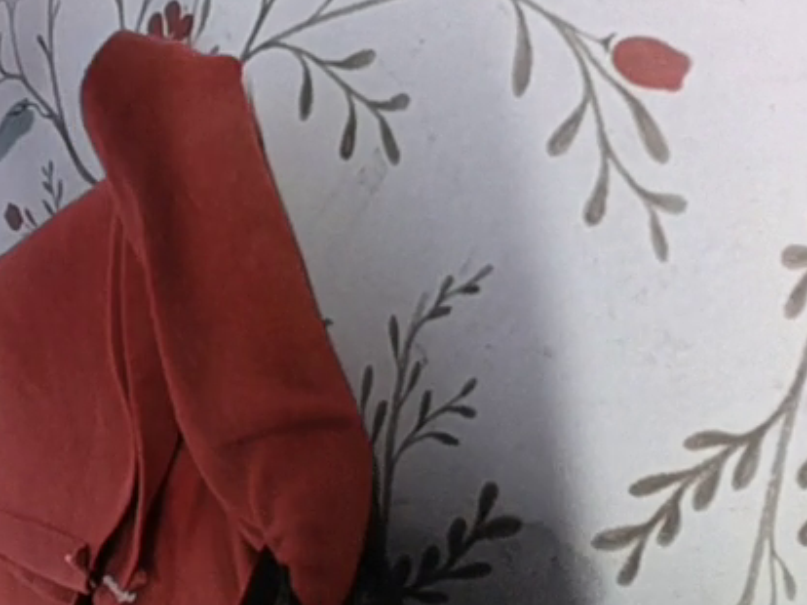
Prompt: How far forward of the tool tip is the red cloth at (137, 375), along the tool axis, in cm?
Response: 2.8 cm

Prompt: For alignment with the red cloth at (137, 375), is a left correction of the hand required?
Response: yes

